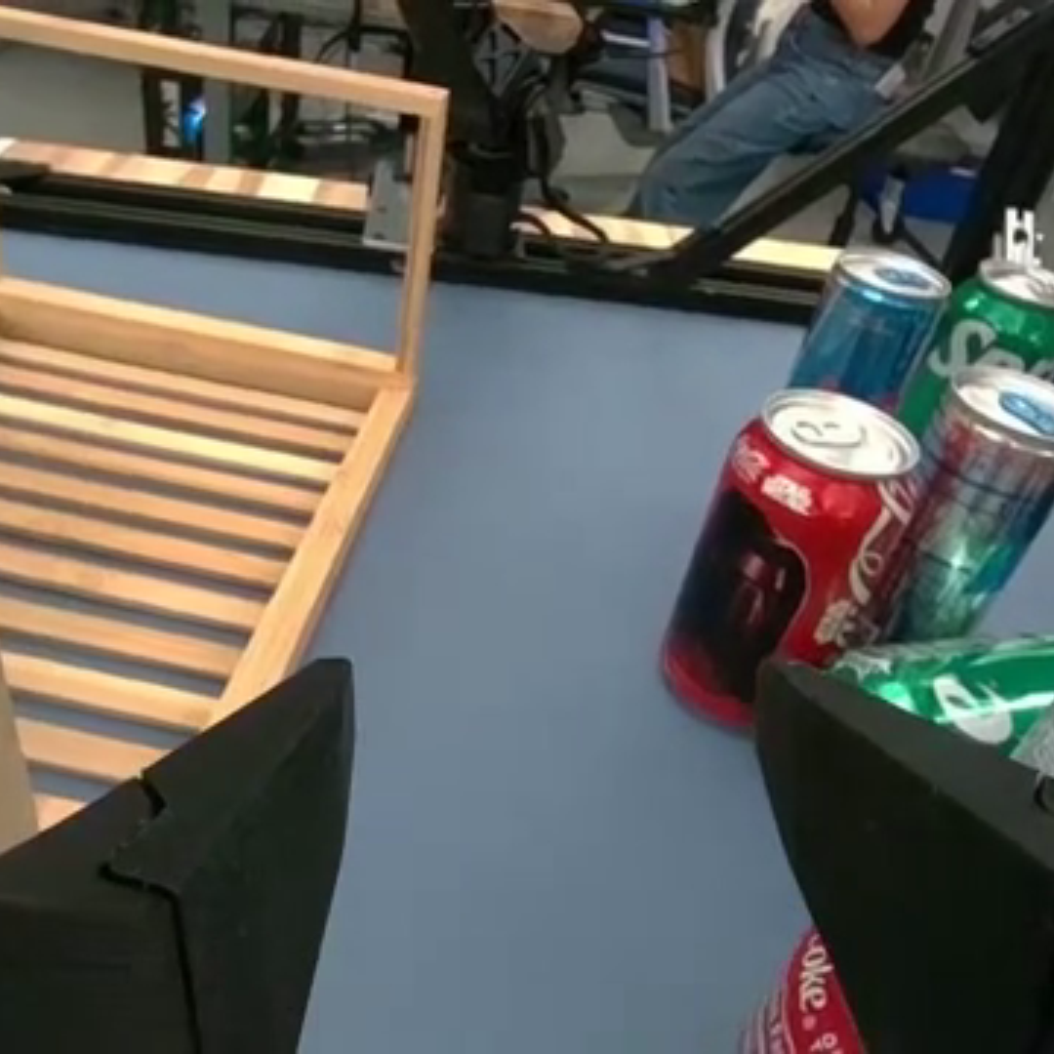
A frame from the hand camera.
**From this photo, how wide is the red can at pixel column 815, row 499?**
Approx. 2.5in.

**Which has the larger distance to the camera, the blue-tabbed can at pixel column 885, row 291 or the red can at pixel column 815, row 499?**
The blue-tabbed can.

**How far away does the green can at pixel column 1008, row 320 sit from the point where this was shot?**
Approx. 17.9in.

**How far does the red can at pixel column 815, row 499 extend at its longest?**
Approx. 5.1in.

